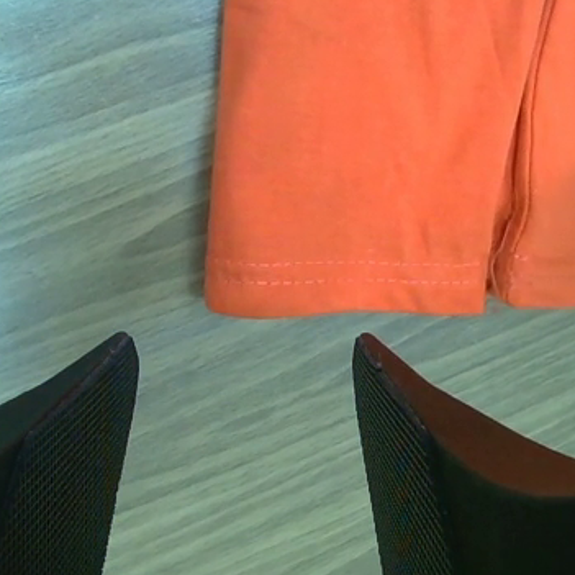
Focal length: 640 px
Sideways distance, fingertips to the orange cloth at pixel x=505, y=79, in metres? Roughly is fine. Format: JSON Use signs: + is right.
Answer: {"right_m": 0.08}
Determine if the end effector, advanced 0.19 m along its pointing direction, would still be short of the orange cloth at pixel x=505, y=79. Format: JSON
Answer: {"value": false}
